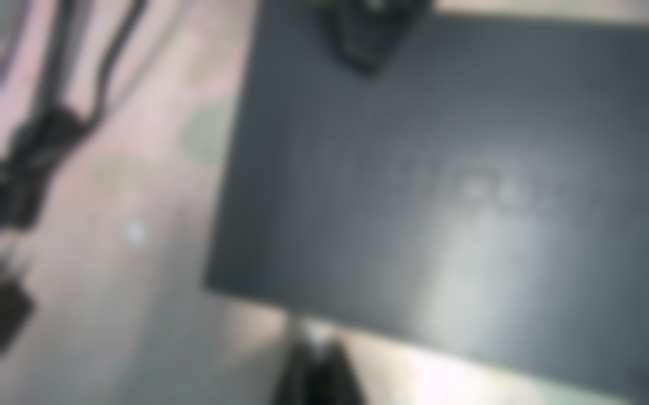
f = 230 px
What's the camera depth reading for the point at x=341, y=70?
Maybe 0.104 meters.
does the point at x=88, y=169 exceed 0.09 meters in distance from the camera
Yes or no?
yes
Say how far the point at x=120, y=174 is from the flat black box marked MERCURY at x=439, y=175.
0.156 meters
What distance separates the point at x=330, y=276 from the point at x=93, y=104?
I get 0.154 meters.
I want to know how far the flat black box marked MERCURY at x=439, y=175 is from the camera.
Approximately 0.097 meters.
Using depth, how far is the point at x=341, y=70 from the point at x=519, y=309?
Close to 0.121 meters.
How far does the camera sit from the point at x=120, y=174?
Somewhere near 0.119 meters.
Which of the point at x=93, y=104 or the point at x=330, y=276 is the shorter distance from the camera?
That would be the point at x=330, y=276.
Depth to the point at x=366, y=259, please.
I'd estimate 0.099 meters.
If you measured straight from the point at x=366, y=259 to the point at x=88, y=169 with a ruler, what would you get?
I get 0.151 meters.
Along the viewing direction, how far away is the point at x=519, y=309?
Its depth is about 0.090 meters.
